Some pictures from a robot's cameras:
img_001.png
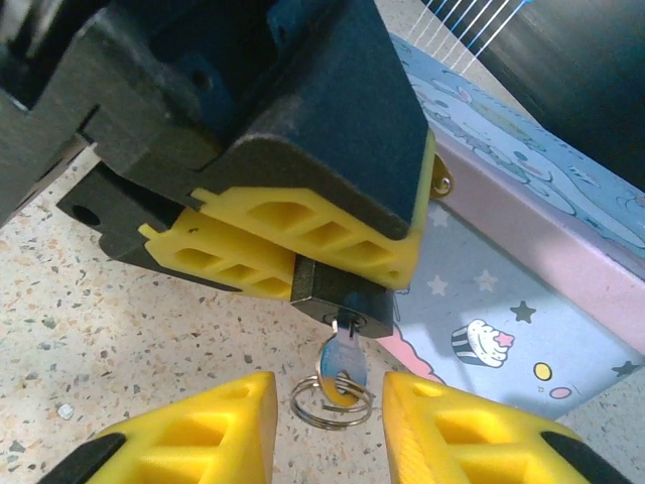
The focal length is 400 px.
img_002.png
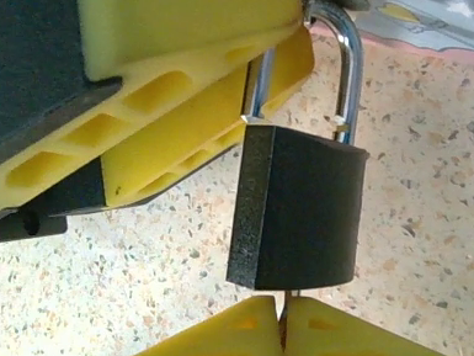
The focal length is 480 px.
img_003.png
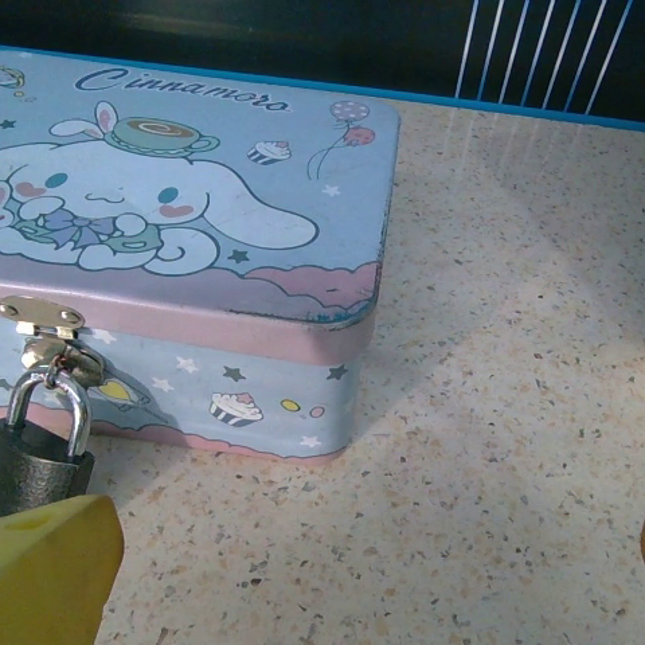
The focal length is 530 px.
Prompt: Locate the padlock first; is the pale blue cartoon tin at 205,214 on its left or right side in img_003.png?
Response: right

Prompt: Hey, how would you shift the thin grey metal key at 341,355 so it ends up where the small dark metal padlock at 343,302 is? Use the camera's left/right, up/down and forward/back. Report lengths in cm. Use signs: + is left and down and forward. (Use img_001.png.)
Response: (0.0, -1.3, -0.4)

